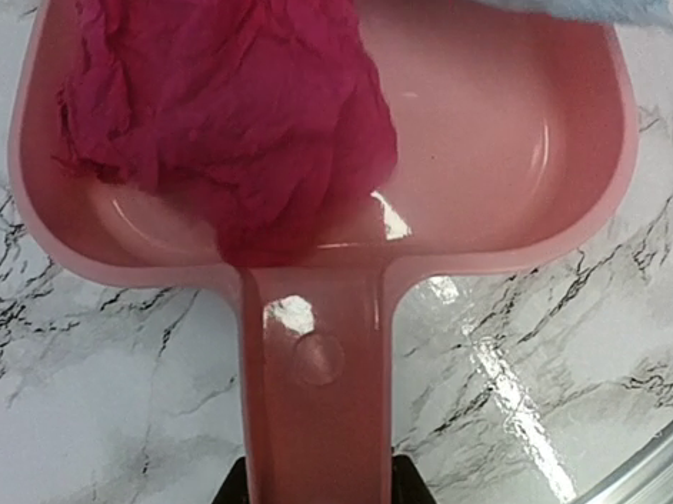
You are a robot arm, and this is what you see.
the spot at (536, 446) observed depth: 15.5 centimetres
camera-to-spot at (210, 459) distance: 14.9 centimetres
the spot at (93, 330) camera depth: 13.9 centimetres
